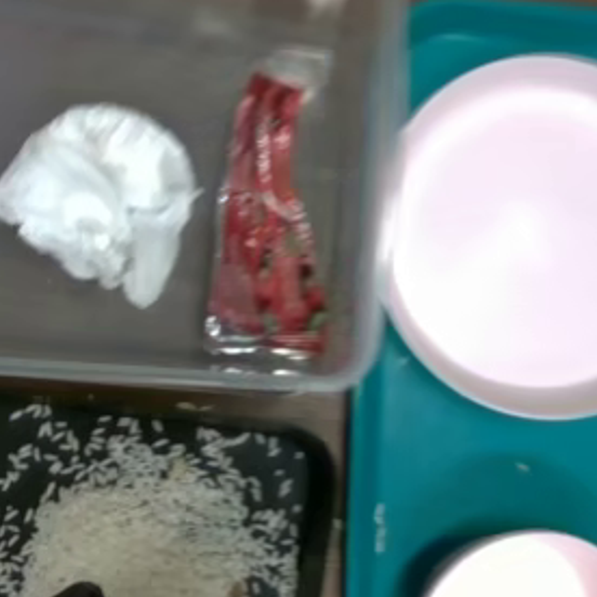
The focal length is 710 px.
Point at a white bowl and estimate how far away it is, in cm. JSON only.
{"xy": [554, 230], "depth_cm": 37.1}
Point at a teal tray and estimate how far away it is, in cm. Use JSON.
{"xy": [468, 474], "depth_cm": 37.0}
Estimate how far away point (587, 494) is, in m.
0.38
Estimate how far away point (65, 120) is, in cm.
29.5
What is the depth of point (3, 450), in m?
0.34
